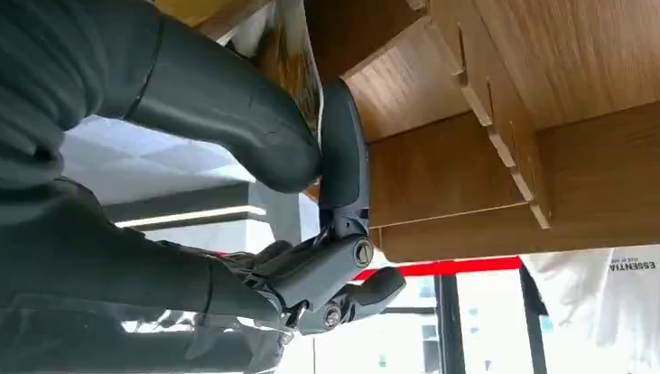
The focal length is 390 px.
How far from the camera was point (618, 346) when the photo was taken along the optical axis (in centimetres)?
79.2

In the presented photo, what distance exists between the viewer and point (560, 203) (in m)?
0.221

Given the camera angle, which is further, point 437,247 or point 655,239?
point 437,247

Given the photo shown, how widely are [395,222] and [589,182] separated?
111 mm

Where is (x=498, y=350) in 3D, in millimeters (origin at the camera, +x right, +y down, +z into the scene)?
(1324, 1286, 3058)

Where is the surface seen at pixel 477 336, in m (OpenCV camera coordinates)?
(1.189, 1.208, 3.155)

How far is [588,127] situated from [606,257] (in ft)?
2.405

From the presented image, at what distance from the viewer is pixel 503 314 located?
311.1cm

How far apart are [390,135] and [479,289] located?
3344mm

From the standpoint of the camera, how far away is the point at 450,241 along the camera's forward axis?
249mm

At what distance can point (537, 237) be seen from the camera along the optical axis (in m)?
0.224

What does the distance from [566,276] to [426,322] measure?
2764 millimetres

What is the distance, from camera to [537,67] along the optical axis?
18.9 cm

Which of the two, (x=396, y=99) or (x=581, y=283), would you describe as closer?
(x=396, y=99)

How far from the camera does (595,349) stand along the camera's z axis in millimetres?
816

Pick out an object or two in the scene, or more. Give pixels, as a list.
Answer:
- card [292, 54]

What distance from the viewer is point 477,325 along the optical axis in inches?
125.04
